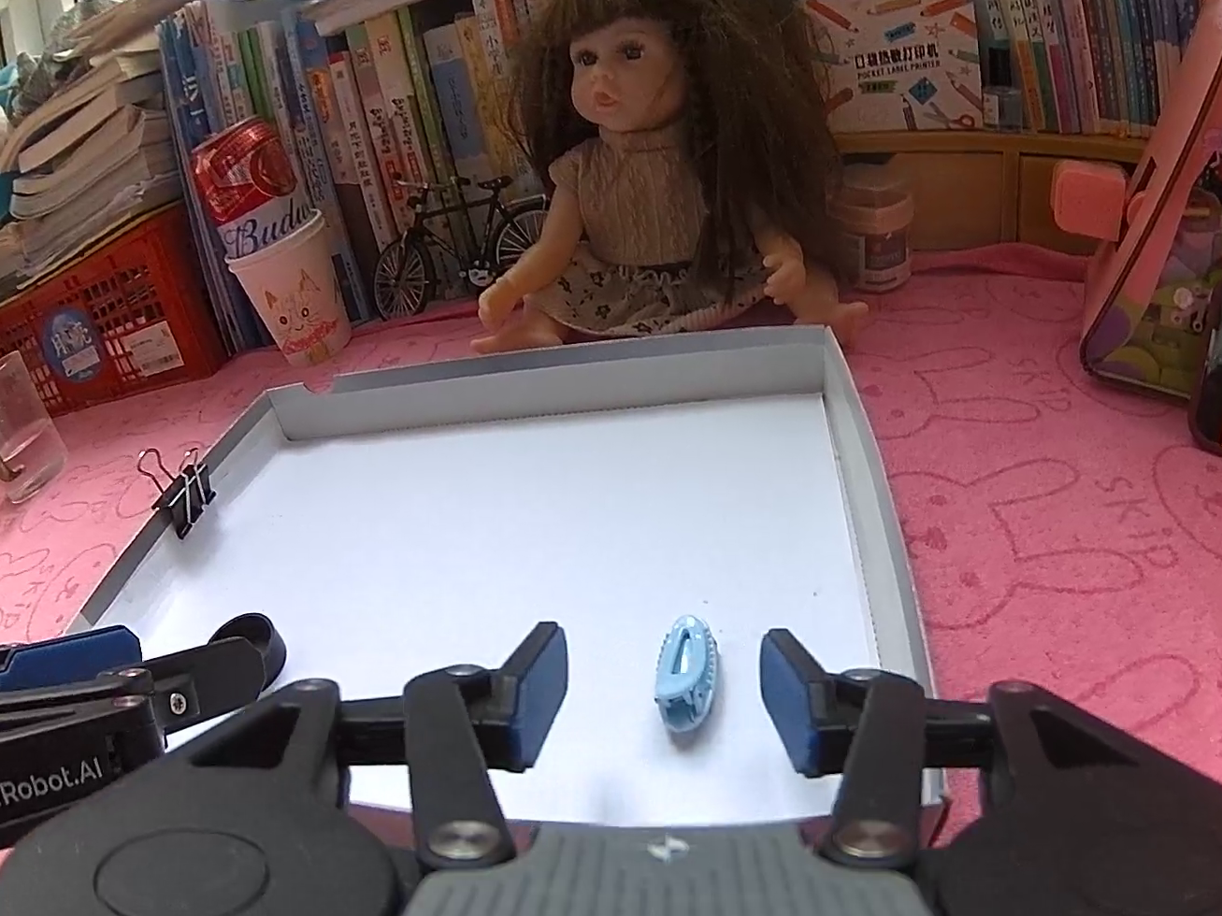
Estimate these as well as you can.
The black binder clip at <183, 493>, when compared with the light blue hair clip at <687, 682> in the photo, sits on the left.
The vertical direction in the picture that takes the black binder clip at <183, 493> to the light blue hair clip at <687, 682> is down.
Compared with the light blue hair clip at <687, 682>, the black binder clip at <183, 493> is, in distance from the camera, farther.
